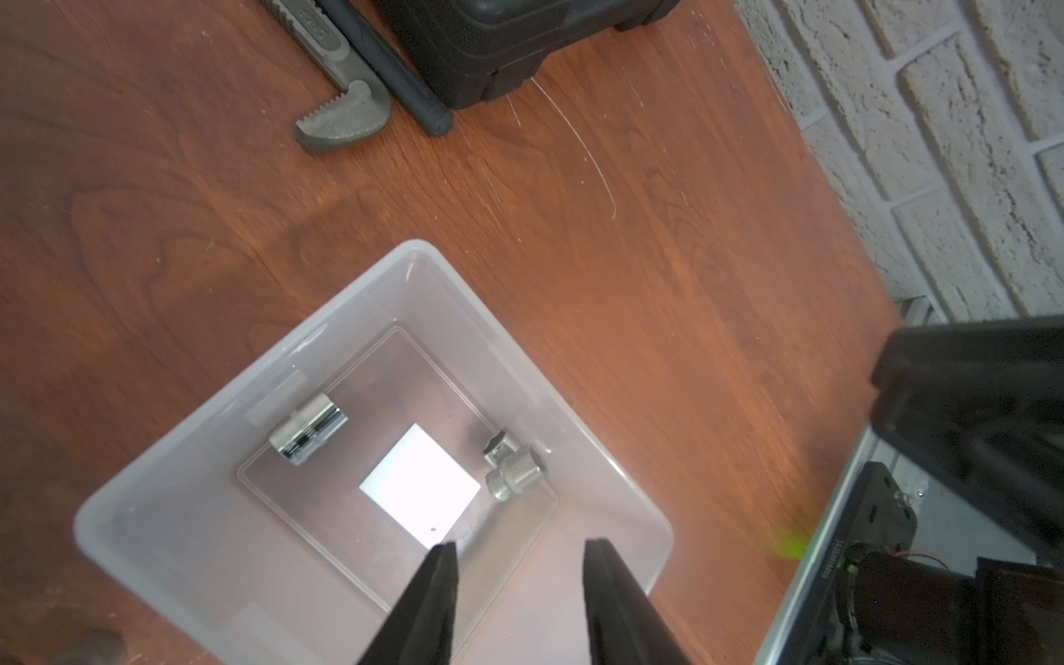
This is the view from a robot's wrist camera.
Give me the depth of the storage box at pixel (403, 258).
Roughly 12.3 cm.
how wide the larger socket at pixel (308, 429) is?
Best guess: 1.6 cm.
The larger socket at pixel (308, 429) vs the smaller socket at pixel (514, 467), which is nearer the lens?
Going with the larger socket.
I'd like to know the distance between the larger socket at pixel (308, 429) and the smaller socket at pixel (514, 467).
Just about 9.3 cm.
